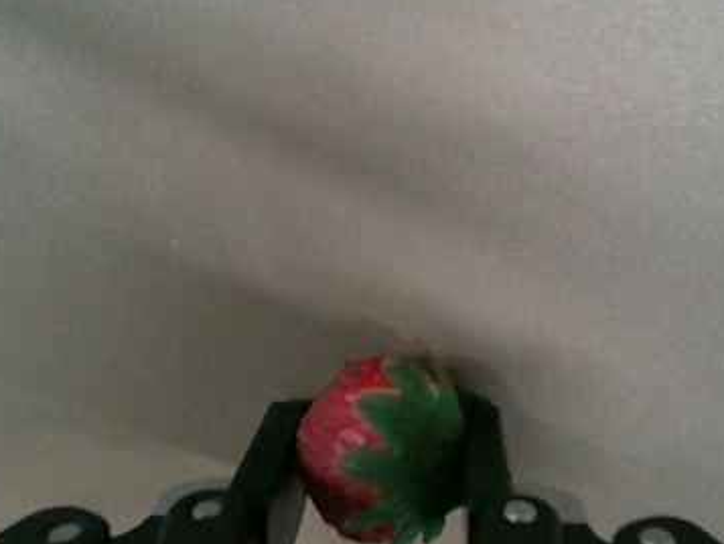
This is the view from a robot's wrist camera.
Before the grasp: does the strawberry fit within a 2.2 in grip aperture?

yes

